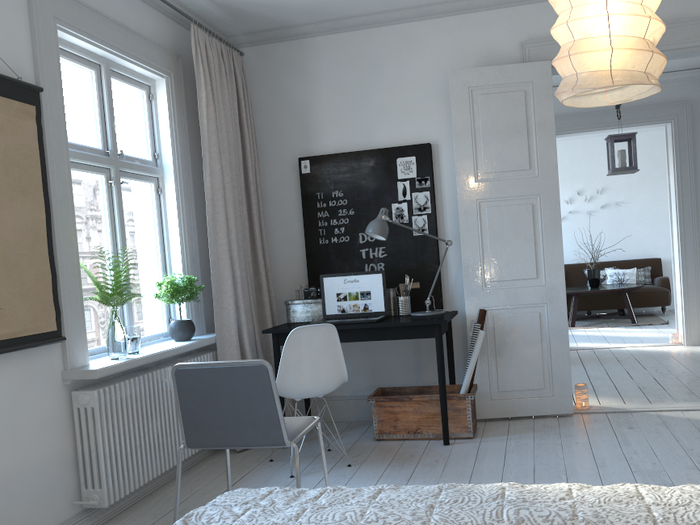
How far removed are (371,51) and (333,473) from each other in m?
2.89

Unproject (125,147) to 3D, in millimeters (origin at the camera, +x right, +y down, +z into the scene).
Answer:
(-1291, -660, 4190)

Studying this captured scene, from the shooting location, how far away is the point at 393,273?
16.4 ft

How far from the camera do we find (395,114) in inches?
198

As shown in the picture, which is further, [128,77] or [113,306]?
[128,77]

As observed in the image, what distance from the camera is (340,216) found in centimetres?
508

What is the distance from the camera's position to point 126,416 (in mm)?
3474

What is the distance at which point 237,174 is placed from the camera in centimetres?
480

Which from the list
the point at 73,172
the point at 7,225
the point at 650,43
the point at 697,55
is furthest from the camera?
the point at 697,55

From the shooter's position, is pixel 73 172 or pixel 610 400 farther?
pixel 610 400

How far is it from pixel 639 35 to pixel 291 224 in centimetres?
339

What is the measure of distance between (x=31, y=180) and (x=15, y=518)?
1411mm

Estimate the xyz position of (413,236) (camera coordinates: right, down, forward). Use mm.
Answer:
(442, -180, 4950)

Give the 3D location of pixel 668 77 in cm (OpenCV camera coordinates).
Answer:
(325, -189, 731)

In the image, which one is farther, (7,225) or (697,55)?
(697,55)

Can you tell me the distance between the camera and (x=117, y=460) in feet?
11.1

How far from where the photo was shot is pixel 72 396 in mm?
3286

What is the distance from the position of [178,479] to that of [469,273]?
8.22 ft

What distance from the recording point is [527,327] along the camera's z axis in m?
4.71

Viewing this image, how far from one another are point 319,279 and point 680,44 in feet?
9.21

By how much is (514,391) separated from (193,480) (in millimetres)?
2153

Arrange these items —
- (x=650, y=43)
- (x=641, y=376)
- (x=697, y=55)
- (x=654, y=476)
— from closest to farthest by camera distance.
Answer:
(x=650, y=43)
(x=654, y=476)
(x=697, y=55)
(x=641, y=376)

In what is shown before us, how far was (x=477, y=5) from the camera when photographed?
4.81 metres
